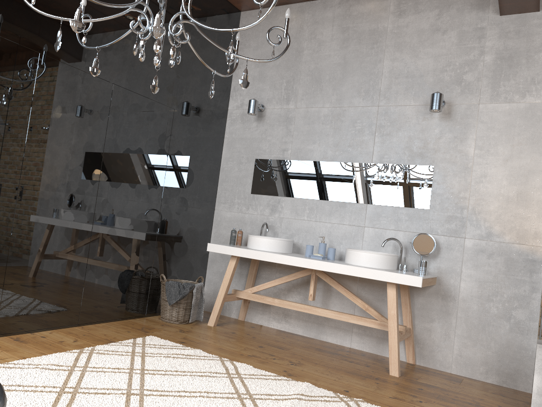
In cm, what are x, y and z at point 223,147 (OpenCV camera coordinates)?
(-56, -65, 545)

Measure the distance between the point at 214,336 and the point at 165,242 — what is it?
3.51 ft

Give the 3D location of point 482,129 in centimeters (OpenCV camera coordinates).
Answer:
(176, -61, 389)

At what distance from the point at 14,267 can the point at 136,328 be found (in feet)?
3.71

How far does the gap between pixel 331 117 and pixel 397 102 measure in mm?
646

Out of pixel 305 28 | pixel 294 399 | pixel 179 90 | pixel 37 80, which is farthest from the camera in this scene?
pixel 305 28

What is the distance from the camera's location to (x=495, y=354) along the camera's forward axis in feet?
12.0

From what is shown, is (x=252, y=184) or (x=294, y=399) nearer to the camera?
(x=294, y=399)

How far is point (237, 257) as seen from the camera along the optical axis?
4433 mm

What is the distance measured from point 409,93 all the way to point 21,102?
3151mm

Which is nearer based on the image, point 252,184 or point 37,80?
point 37,80

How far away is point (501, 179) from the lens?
3783 mm

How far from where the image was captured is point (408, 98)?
167 inches

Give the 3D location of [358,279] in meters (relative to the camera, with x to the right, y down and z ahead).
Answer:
(0.80, 0.69, 4.29)

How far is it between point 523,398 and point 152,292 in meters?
3.19

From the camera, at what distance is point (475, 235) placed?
151 inches

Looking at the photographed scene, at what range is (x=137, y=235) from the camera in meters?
4.25

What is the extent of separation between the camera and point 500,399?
3281 millimetres

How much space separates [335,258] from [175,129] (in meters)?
1.97

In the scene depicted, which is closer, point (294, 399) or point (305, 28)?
point (294, 399)

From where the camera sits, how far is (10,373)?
2568mm

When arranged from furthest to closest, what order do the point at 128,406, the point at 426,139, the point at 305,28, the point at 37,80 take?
1. the point at 305,28
2. the point at 426,139
3. the point at 37,80
4. the point at 128,406

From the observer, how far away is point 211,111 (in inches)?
197
